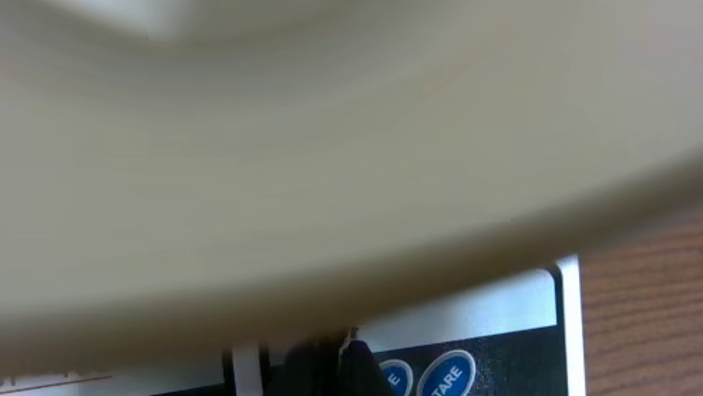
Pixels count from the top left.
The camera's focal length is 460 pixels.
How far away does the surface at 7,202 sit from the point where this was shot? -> The range from the camera to the surface at 7,202 is 9.8 centimetres.
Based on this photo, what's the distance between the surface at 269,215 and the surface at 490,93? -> Straight-line distance, the surface at 269,215 to the surface at 490,93: 6.9 centimetres.
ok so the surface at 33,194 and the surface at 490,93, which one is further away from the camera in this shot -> Of the surface at 33,194 and the surface at 490,93, the one farther from the camera is the surface at 490,93.
